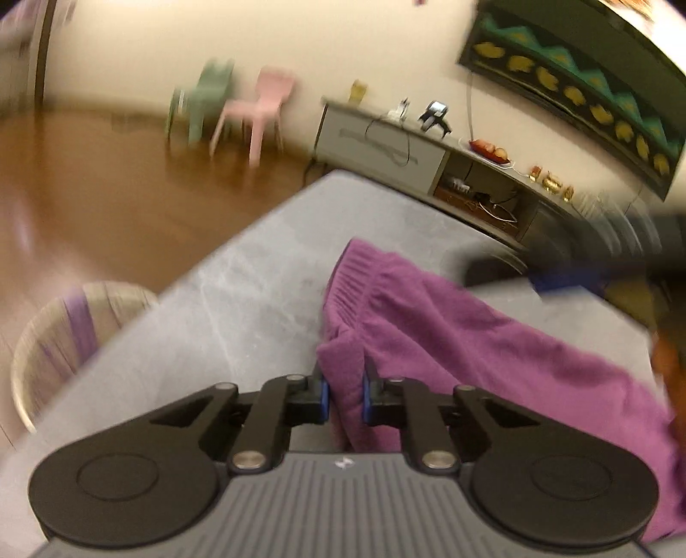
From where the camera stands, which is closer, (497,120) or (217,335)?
(217,335)

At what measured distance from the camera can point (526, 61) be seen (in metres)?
1.087

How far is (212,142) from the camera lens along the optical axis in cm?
165.2

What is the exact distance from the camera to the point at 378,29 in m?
1.303

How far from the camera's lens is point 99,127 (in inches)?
64.65

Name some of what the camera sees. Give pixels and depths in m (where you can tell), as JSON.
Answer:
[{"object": "purple garment", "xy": [450, 326]}, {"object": "basket", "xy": [64, 339]}, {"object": "grey bench", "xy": [240, 275], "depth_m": 0.280}]

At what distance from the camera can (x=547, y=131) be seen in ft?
4.304

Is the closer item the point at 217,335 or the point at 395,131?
the point at 217,335

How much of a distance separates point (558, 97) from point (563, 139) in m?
0.255

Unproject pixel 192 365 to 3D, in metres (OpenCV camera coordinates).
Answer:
(-0.106, 0.050, 0.199)

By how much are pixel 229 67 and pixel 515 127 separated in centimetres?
176.8

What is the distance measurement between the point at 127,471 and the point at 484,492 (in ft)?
0.242

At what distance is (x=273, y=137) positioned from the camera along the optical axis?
6.041 ft

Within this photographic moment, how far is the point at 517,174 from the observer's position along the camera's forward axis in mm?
1396

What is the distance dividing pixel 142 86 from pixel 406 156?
2.291m

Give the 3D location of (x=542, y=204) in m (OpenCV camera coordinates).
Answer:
(0.946, -0.425, 1.295)

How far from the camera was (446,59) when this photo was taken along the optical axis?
129.6 cm

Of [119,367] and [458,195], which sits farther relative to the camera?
[458,195]
